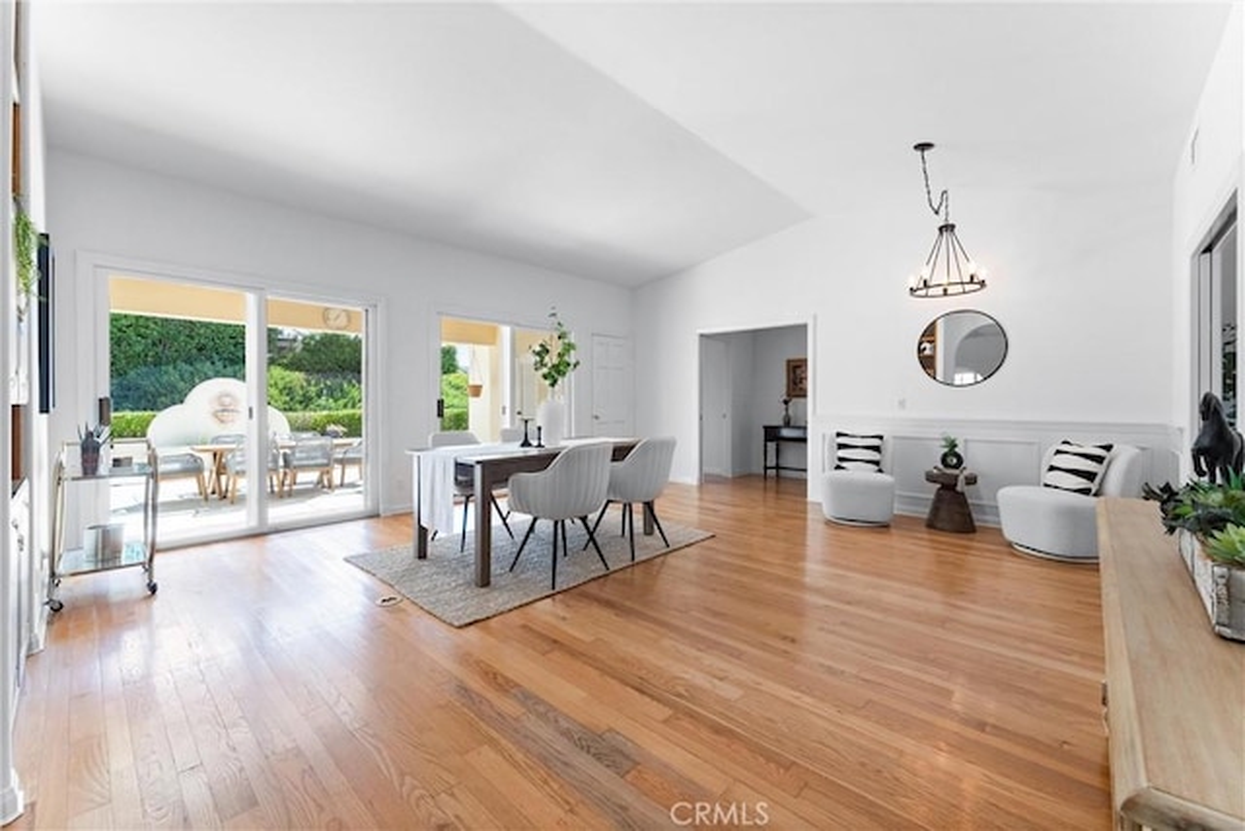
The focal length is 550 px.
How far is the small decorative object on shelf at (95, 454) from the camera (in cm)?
294.5
